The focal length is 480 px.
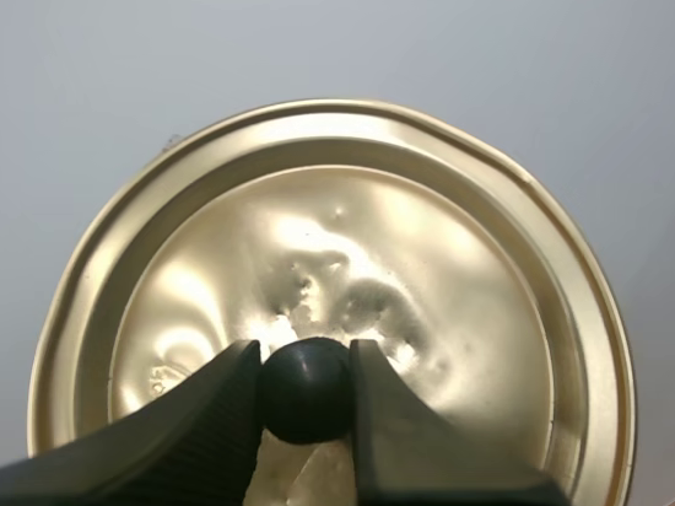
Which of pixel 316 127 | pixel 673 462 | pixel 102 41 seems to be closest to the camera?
pixel 316 127

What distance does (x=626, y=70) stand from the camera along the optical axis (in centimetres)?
35.8

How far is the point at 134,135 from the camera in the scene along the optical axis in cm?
31.9

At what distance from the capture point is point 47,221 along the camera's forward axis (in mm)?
326

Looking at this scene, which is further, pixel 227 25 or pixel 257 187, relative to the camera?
pixel 227 25

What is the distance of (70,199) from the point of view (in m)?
0.323

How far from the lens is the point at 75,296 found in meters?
0.147

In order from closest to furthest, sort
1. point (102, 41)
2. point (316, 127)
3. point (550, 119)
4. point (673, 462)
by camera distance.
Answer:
point (316, 127), point (102, 41), point (550, 119), point (673, 462)

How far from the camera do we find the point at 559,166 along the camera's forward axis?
1.227 feet

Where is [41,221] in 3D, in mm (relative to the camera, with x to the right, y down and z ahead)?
(-199, -21, 326)

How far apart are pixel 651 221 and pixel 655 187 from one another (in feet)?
0.103

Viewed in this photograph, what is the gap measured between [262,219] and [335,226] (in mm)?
24

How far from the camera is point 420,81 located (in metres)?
0.335

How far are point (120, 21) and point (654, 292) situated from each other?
49.1 cm

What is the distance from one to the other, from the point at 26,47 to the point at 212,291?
25.4 cm

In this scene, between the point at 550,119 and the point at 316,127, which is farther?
the point at 550,119

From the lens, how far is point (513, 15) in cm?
33.2

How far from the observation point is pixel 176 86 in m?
0.314

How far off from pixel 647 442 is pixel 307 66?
516mm

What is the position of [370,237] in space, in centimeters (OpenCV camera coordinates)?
(1.0, -0.5, 15.0)

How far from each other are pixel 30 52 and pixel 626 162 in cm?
44.4

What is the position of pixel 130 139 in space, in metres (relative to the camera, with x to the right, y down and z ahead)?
(-0.137, -0.076, 0.319)
